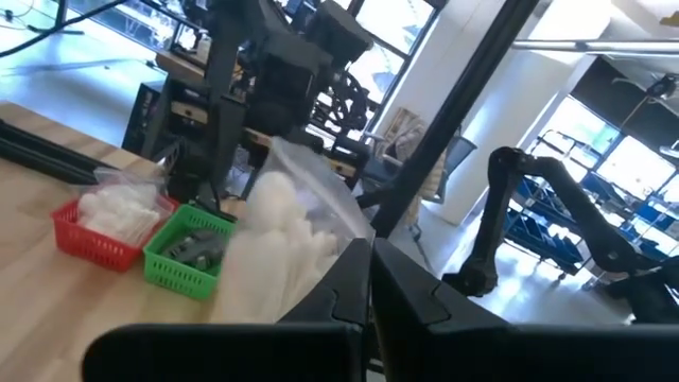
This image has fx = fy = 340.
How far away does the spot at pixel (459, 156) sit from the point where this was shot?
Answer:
3.6 meters
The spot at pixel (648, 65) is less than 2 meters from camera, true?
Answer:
no
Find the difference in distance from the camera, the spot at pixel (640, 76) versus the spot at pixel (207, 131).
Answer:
4.0 meters
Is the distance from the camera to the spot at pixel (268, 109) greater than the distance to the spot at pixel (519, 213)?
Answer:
no
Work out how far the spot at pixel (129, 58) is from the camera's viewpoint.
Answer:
4.1 meters
